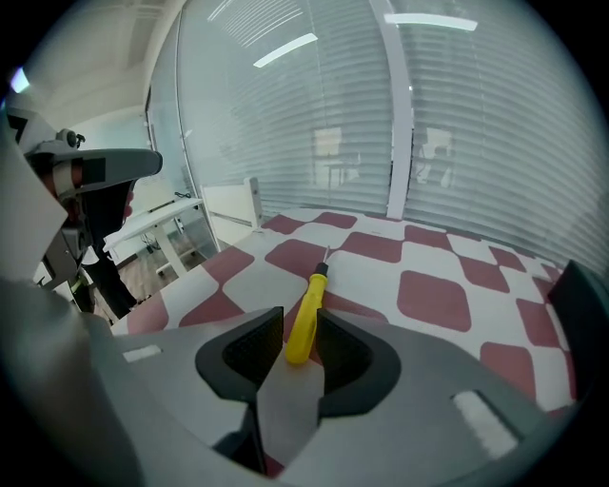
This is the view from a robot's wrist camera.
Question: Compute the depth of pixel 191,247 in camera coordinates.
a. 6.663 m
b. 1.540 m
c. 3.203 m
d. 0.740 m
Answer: b

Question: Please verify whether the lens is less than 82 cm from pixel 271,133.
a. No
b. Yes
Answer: b

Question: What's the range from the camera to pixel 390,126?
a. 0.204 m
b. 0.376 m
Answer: a

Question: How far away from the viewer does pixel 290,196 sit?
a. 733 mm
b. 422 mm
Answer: b

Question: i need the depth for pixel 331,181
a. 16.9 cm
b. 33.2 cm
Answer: b

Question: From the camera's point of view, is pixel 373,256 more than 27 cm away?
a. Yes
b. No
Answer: b

